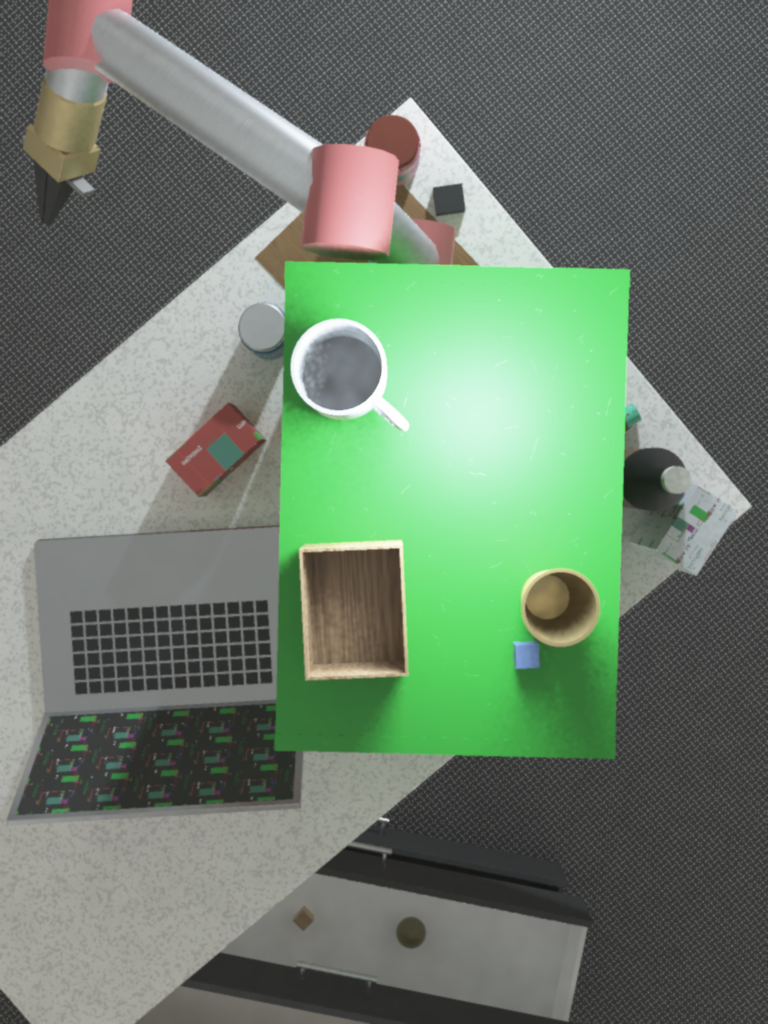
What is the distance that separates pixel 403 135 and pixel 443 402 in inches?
22.31

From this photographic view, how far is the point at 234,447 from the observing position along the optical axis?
1630 millimetres

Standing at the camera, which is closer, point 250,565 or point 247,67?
point 250,565

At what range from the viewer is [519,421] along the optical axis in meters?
1.16

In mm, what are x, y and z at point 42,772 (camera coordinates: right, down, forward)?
(-425, 324, 1589)

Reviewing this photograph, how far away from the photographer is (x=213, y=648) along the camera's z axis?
5.577ft

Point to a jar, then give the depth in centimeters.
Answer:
(397, 143), 159.0 centimeters

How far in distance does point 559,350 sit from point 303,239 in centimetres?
25.9

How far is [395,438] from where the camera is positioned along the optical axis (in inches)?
45.75

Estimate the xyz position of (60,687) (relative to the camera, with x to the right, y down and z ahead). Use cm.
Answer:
(-43.1, 23.4, 170.2)

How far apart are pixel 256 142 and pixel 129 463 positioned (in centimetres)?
62.0

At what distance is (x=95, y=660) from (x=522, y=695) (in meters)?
0.74

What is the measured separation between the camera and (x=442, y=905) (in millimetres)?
2259

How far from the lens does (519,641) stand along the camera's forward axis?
3.831 ft

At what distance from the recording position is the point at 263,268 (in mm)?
1696

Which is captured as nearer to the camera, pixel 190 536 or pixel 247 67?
pixel 190 536

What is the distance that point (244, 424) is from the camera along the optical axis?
1.63 meters

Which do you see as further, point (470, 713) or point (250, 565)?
point (250, 565)

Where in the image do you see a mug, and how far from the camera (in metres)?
(343, 372), 1.156 metres
